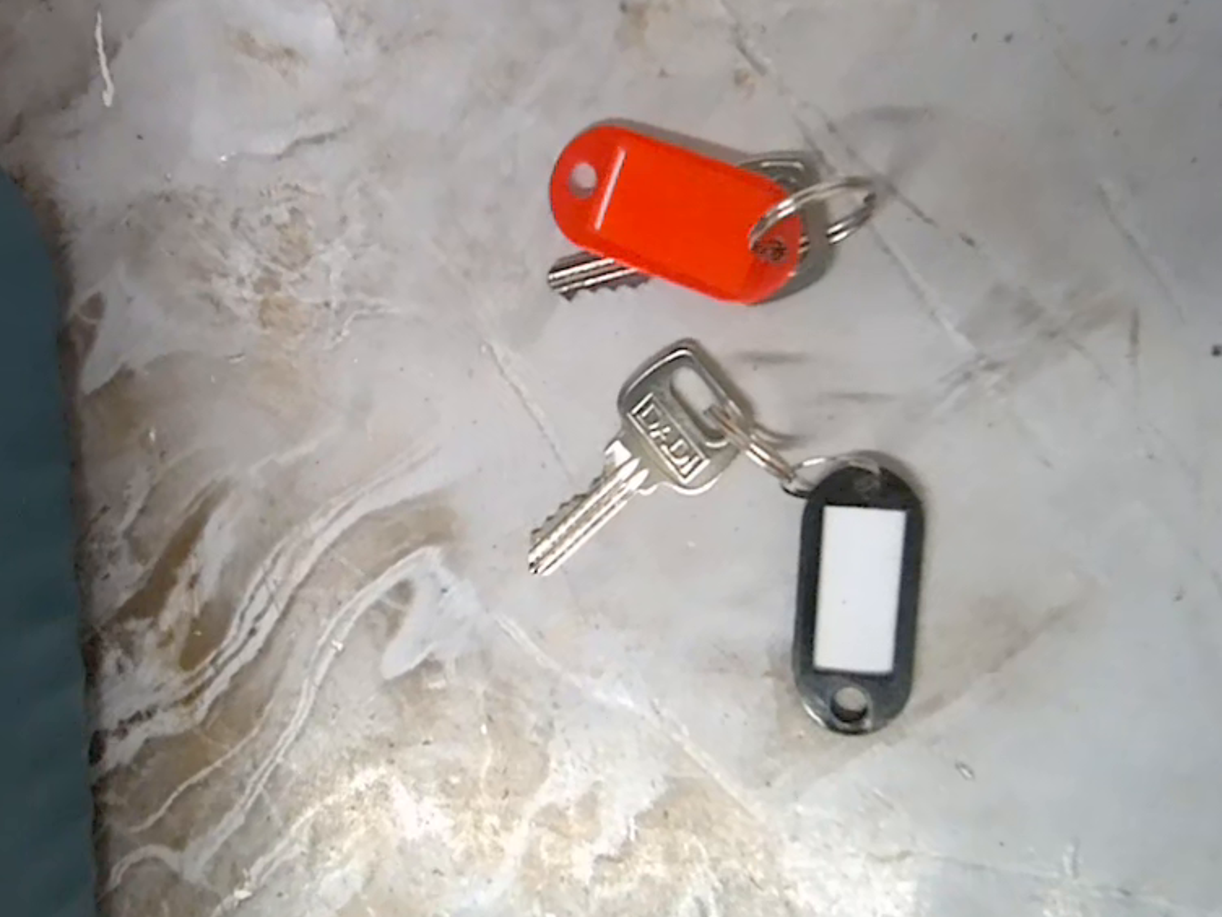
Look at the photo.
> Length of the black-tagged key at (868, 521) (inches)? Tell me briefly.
2.0 inches.
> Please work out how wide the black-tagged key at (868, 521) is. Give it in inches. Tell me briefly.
Around 0.8 inches, I'd say.
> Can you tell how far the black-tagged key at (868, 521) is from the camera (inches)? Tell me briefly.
Somewhere near 7.9 inches.
